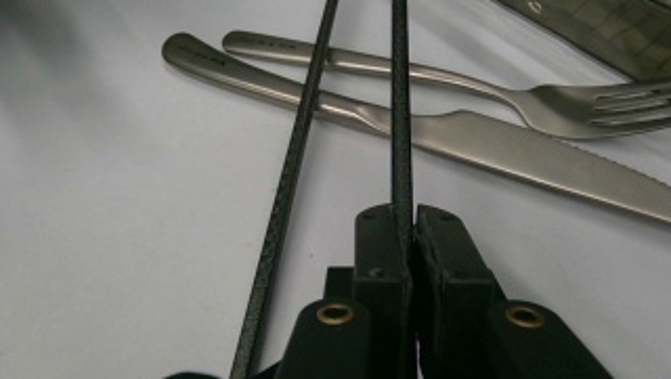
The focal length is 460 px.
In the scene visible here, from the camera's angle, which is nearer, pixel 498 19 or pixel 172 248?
pixel 172 248

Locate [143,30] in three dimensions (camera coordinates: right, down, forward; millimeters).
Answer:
(-94, -78, 231)

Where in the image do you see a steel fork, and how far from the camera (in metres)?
(563,99), 0.160 metres

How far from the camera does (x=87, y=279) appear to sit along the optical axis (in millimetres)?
162

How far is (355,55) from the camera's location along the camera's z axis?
0.621ft

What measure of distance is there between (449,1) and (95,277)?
0.18m

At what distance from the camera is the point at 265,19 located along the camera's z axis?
21.8cm

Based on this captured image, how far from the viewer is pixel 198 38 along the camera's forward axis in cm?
22.0

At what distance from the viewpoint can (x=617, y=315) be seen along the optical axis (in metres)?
0.12

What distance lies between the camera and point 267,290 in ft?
0.48

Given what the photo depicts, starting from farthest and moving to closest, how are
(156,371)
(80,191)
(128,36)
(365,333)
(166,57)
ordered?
(128,36), (166,57), (80,191), (156,371), (365,333)

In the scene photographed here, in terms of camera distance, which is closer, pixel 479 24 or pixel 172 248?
pixel 172 248

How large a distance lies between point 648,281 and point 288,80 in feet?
0.47

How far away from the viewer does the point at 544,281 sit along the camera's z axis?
0.13 metres

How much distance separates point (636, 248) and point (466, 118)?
0.07 m

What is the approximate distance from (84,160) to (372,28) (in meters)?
0.13

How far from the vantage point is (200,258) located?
0.16 m

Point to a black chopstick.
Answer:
(399,103)

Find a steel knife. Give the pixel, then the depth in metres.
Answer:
(544, 162), 0.146 metres

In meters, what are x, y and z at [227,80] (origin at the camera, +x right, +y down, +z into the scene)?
(-0.045, -0.046, 0.195)
